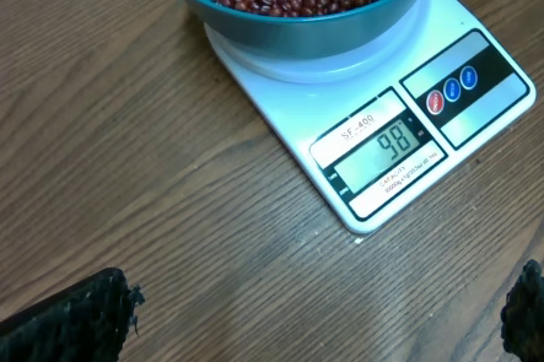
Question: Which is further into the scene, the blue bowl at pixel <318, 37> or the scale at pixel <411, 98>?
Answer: scale

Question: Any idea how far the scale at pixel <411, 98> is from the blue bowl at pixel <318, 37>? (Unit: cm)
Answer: 8.5

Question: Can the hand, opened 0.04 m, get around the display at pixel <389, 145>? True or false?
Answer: true

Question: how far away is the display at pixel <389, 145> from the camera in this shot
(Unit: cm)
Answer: 23.9

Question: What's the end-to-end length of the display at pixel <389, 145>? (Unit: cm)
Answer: 5.0

